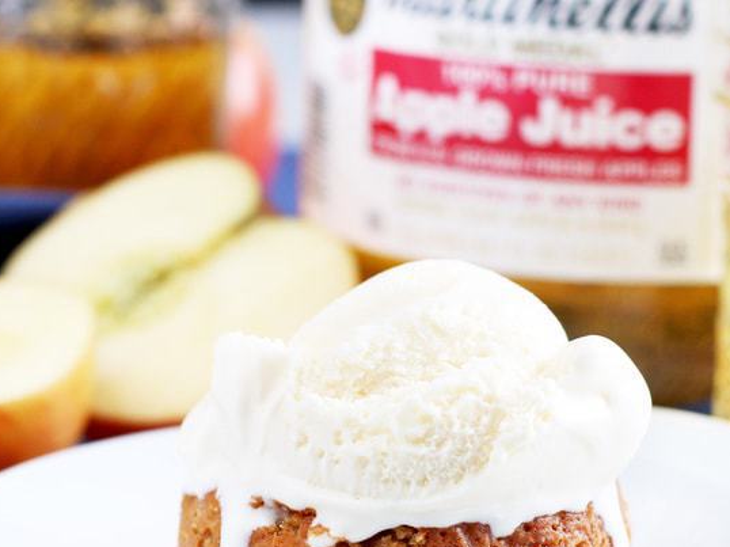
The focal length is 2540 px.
### Estimate the physical length of the scoop of vanilla ice cream located at (419, 407) from the picture.
0.07 m

### If I'm looking through this camera, how far away is the scoop of vanilla ice cream located at (419, 407)?
0.40 m

### Can you estimate how far the scoop of vanilla ice cream located at (419, 407) is from the apple slice located at (208, 310)?
0.17 m

